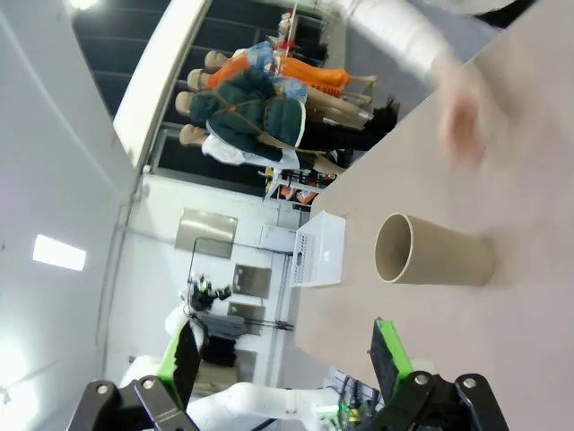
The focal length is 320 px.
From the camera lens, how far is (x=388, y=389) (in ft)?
0.357

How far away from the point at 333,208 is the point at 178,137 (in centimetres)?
388.3

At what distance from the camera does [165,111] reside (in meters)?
4.272

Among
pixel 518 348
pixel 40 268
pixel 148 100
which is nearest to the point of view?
pixel 518 348

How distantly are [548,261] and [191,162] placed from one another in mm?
4460

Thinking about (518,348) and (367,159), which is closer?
(518,348)

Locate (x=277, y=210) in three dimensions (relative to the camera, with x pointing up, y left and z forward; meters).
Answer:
(0.244, 0.137, 4.555)

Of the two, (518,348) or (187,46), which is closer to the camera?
(518,348)

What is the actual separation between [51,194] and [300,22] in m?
4.986

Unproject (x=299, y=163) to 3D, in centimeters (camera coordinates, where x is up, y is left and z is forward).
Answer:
(52.0, -9.5, 261.3)

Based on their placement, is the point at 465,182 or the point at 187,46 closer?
the point at 465,182

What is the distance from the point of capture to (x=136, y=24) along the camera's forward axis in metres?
3.824

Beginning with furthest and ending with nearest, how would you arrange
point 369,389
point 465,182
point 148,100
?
point 148,100, point 369,389, point 465,182

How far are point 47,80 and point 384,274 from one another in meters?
2.223

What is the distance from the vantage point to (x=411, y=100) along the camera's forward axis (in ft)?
7.157

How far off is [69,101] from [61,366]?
2399mm

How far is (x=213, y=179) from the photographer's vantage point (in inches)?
172.60

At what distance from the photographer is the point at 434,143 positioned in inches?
22.41

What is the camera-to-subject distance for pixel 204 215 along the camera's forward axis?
13.985 ft

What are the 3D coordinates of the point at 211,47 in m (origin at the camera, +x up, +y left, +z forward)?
(2.893, 1.220, 4.577)

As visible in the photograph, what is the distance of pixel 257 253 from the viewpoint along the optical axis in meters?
4.334

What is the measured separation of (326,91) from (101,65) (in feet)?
10.523

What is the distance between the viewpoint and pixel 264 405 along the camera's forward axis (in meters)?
0.901
